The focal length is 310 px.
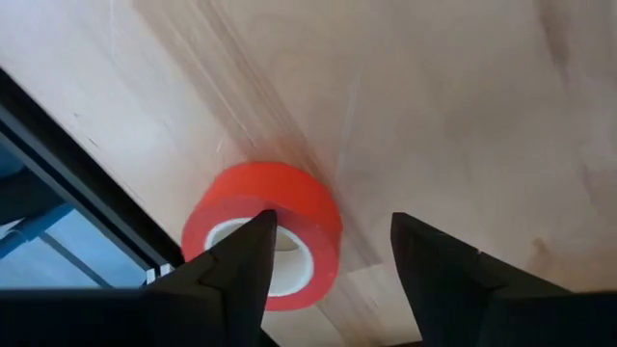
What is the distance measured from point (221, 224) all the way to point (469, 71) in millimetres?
91

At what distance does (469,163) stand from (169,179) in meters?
0.12

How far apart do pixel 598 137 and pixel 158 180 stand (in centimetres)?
15.8

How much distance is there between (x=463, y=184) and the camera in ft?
0.37

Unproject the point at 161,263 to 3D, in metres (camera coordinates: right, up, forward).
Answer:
(-0.075, -0.046, 0.159)

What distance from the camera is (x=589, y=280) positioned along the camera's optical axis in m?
0.13

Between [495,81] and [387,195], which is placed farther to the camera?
[387,195]

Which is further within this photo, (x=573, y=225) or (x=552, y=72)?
(x=573, y=225)

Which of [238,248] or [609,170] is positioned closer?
[238,248]

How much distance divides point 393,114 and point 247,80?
4.9 centimetres

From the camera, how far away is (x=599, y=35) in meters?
0.08

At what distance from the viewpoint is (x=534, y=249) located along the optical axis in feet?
0.40

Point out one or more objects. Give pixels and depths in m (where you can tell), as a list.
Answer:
- glossy red ring-shaped tape roll (273, 185)
- light wooden table (453, 106): 0.097 m

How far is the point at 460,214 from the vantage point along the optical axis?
0.12 m

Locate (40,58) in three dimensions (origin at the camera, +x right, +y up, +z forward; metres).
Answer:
(-0.094, 0.041, 0.110)

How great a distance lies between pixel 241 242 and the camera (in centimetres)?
7.9

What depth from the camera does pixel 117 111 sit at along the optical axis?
4.61 inches

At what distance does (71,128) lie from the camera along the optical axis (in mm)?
125
